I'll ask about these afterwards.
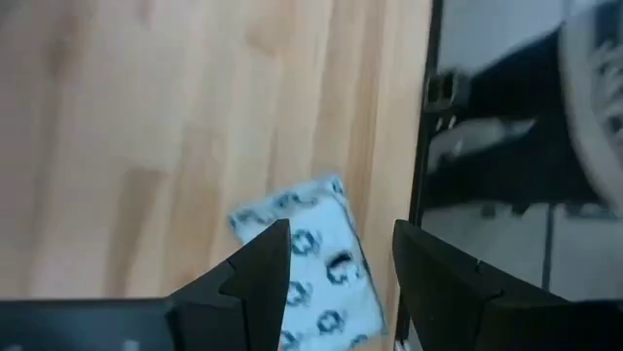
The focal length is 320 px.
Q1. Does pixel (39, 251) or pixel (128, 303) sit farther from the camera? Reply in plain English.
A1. Pixel (39, 251) lies farther out.

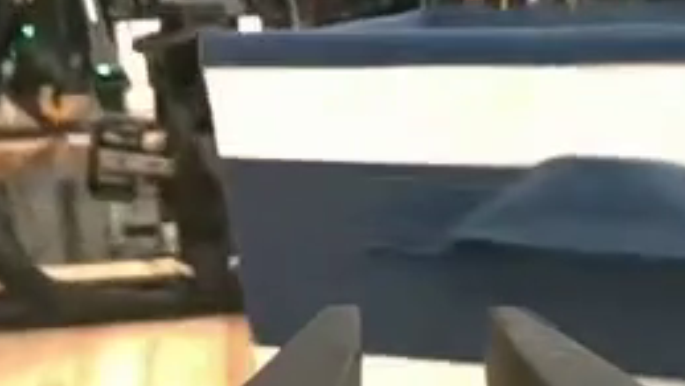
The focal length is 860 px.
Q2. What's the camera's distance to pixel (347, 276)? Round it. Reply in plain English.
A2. Maybe 11 inches.

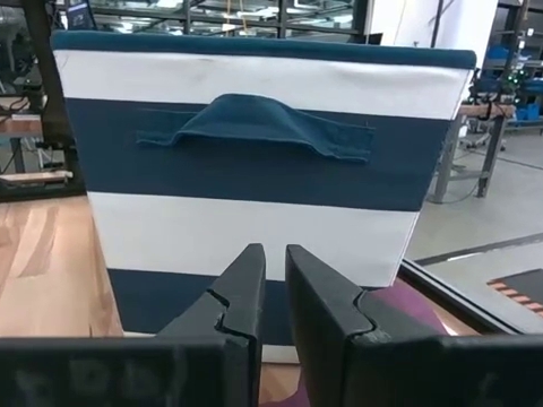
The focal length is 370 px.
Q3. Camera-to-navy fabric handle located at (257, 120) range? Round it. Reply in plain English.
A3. I'd say 8 inches.

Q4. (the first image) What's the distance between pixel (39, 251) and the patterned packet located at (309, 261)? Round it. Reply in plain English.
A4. That's roughly 10 inches.

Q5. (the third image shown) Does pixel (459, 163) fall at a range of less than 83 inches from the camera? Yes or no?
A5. no

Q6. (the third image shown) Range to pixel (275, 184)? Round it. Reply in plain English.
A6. Roughly 10 inches.

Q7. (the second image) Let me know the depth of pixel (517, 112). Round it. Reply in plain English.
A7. It's about 10 inches away.

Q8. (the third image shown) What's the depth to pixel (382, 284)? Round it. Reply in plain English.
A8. It's about 11 inches away.

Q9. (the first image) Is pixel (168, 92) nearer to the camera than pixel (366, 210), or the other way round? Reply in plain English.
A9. Should be pixel (168, 92).

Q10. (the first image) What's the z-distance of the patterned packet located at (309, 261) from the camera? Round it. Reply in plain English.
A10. I'd say 13 inches.

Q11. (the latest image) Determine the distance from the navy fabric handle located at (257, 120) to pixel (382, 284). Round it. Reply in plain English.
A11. Approximately 7 inches.

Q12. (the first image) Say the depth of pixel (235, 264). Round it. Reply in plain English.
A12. About 3 inches from the camera.

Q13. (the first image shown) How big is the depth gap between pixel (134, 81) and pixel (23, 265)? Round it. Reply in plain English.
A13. My estimate is 2 inches.

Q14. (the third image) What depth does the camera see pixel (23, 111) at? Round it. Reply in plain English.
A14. About 61 inches.

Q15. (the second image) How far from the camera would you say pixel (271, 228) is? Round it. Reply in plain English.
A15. I'd say 11 inches.

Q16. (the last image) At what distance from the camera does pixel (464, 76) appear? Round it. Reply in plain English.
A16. Somewhere near 9 inches.

